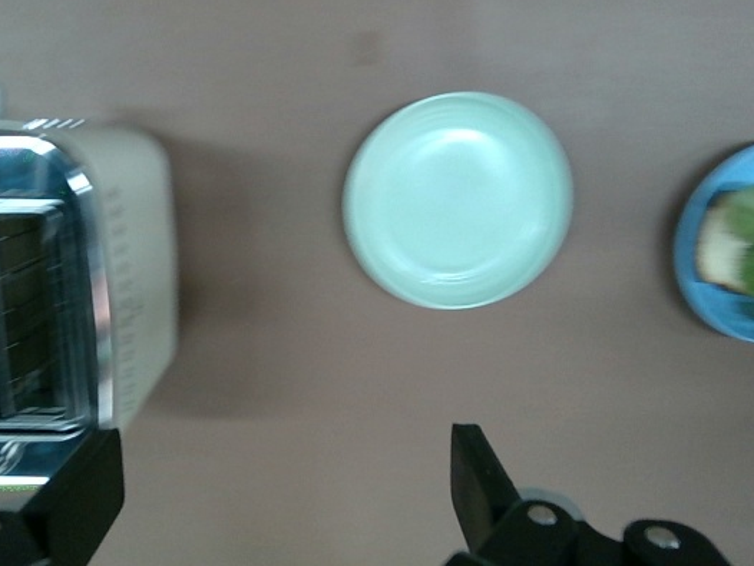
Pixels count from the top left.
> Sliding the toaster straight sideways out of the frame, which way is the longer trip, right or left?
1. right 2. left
1.
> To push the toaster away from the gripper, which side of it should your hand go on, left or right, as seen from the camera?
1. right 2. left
1.
